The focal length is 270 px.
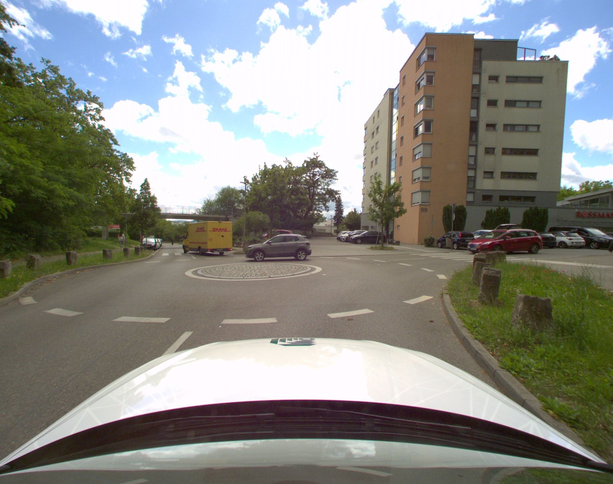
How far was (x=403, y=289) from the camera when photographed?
762cm

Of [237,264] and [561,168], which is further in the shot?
[561,168]

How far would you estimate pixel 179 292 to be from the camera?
709 cm

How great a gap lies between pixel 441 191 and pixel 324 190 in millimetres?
23702

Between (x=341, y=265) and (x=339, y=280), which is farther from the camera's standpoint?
(x=341, y=265)

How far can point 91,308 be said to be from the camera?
5.46 meters

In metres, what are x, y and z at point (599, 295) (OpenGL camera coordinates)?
(5.97, -1.08, -6.02)

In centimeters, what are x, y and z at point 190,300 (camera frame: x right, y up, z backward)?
(-272, -135, -625)

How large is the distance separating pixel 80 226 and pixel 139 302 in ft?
72.2

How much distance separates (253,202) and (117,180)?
18.2 m

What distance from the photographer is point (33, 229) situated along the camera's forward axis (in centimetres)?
1487

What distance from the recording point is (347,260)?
15.8m

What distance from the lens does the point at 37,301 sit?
240 inches

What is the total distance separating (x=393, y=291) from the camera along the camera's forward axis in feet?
24.4

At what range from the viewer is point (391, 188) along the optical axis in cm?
2402

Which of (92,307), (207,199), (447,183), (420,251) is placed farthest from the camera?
(207,199)

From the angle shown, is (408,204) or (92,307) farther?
(408,204)

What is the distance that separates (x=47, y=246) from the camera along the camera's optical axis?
16335 mm

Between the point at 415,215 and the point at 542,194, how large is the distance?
14.4 m

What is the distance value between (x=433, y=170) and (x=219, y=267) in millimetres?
29033

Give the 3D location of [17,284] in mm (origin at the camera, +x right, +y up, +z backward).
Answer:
(-7121, -1037, -6290)

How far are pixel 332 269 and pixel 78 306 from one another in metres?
8.60

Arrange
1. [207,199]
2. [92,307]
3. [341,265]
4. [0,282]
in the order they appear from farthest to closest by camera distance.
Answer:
[207,199] > [341,265] > [0,282] > [92,307]
